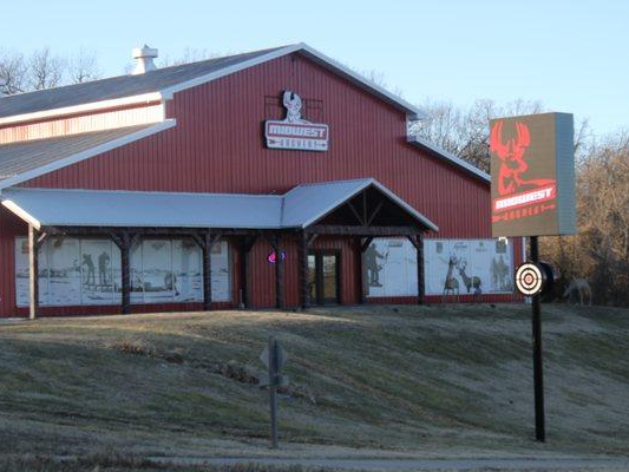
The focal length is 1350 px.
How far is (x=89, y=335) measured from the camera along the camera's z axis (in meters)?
28.8

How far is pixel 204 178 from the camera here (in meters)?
42.3

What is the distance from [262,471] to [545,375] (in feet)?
76.0

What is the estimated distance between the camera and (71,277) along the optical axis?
128ft

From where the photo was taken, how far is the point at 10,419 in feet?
62.3

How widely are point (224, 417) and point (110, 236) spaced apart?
15.7 m

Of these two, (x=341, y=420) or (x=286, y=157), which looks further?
(x=286, y=157)

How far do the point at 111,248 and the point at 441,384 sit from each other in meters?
12.0

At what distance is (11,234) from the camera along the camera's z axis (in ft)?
126

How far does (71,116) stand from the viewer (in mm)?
45157

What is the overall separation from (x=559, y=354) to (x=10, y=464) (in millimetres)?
28580

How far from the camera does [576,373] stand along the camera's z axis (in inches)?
1515

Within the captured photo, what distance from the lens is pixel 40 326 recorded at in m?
31.9

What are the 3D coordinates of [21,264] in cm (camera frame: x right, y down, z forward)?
(-835, 83, 3847)

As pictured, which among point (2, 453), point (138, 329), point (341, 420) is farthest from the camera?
point (138, 329)

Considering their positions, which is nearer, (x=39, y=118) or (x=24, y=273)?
(x=24, y=273)

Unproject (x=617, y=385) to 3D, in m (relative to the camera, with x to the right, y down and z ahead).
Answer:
(8.61, 4.24, 38.22)

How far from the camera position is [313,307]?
42157 millimetres

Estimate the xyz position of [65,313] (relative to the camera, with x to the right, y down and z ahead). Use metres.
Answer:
(-7.14, 2.22, 38.65)

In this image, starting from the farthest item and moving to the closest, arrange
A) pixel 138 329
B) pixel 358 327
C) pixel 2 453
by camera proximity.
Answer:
pixel 358 327, pixel 138 329, pixel 2 453

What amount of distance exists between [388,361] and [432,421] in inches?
233

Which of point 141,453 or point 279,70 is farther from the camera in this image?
point 279,70

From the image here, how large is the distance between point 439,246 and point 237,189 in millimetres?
8835
